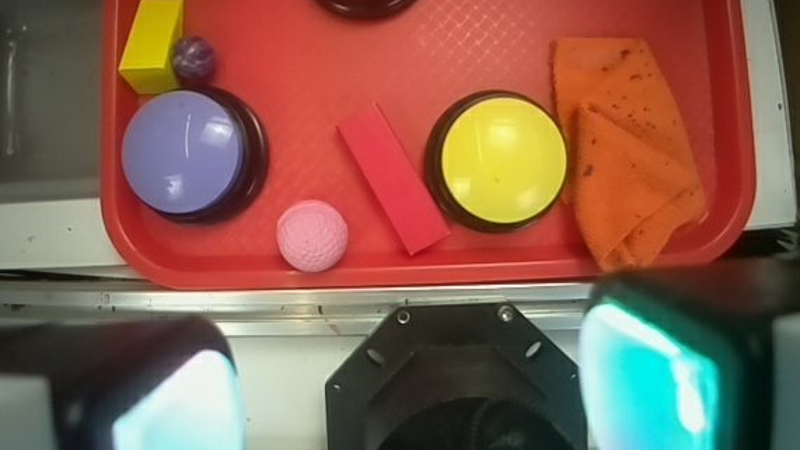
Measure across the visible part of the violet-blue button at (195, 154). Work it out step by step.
Actual size ≈ 7.3 cm
Edges: (122, 154), (244, 154)
Apparent size = 244 - 122 = 122 px
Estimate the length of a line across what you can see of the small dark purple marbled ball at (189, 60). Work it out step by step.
Actual size ≈ 2.4 cm
Edges: (173, 60), (215, 60)
Apparent size = 215 - 173 = 42 px
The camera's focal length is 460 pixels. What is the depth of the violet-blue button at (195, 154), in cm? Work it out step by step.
Distance = focal length · actual size / apparent size = 460 · 7.3 / 122 = 27.5 cm
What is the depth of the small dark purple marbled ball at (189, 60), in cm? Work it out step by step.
Distance = focal length · actual size / apparent size = 460 · 2.4 / 42 = 26.3 cm
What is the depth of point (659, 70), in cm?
29.5
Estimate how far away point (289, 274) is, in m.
0.28
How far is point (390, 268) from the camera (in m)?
0.28
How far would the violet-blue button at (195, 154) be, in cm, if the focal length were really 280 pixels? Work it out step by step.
Distance = focal length · actual size / apparent size = 280 · 7.3 / 122 = 16.8 cm
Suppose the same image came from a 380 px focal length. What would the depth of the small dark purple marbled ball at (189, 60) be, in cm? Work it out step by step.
Distance = focal length · actual size / apparent size = 380 · 2.4 / 42 = 21.7 cm
